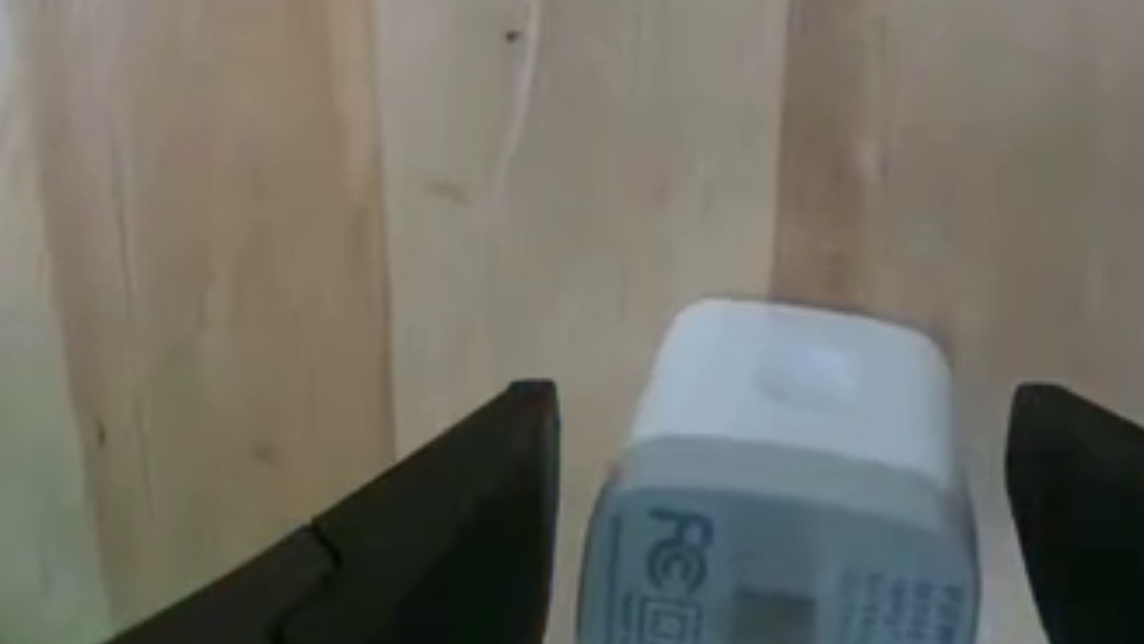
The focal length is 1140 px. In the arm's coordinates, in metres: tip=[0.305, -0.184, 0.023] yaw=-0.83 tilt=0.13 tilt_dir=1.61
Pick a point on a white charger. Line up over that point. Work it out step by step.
White charger: pixel (760, 558)
Spot straight below the gripper: (789, 431)
Gap right in the image ≈ -0.002 m
Gap up in the image ≈ -0.004 m
Image right, in the arm's axes = (cos(yaw), sin(yaw)) = (cos(-0.83), sin(-0.83)) = (0.675, -0.738)
Image up, in the arm's axes = (-sin(yaw), cos(yaw)) = (0.738, 0.675)
Move = gap right * image right + gap up * image up = -0.002 * (0.675, -0.738) + (-0.004) * (0.738, 0.675) = (-0.004, -0.001) m
Target = tip + move = (0.305, -0.184) + (-0.004, -0.001) = (0.301, -0.185) m
Length of the move = sqrt((-0.004)^2 + (-0.001)^2) = 0.004 m
Lined up before moving (within 0.02 m)? 0.004 < 0.02, so yes
